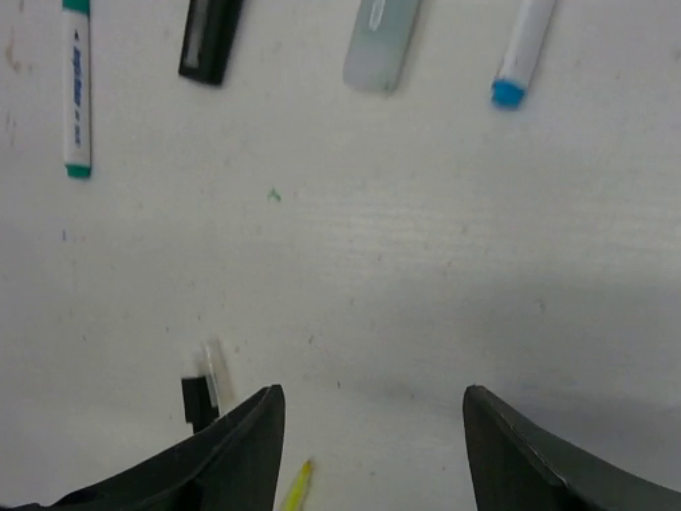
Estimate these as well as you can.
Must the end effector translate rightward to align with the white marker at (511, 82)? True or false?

true

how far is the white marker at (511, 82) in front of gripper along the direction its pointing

about 10.1 centimeters

